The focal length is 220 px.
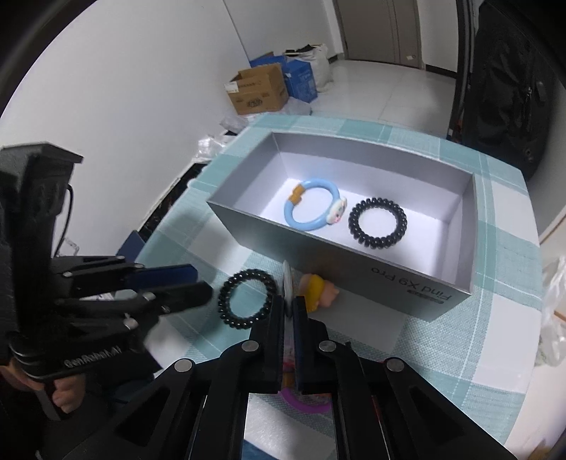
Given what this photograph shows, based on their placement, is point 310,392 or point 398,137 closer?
point 310,392

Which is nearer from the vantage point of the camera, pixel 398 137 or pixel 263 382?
pixel 263 382

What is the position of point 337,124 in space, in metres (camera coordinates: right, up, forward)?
(0.070, 0.178, 0.278)

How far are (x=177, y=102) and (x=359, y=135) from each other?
954mm

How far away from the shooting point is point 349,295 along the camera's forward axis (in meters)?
0.155

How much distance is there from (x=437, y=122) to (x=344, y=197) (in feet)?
3.965

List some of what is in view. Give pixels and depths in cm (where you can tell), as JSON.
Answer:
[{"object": "blue bracelet", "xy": [311, 209]}, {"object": "grey box", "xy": [389, 279], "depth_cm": 10.7}, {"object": "black coil hair tie", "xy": [377, 223]}, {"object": "round white badge", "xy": [287, 283]}]

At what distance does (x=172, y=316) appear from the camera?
0.180m

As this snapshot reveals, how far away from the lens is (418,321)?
0.427ft

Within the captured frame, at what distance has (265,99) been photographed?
2.936 feet

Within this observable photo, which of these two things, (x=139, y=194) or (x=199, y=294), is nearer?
(x=199, y=294)

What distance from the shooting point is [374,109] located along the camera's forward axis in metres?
1.013

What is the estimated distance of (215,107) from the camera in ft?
3.080

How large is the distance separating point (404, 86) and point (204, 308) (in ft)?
6.009

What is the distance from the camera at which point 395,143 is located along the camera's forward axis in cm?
23.2

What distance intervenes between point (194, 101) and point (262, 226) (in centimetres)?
107.8

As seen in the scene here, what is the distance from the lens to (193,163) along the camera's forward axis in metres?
0.982

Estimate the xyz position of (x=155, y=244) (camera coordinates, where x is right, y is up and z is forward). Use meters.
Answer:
(-0.166, 0.002, 0.236)
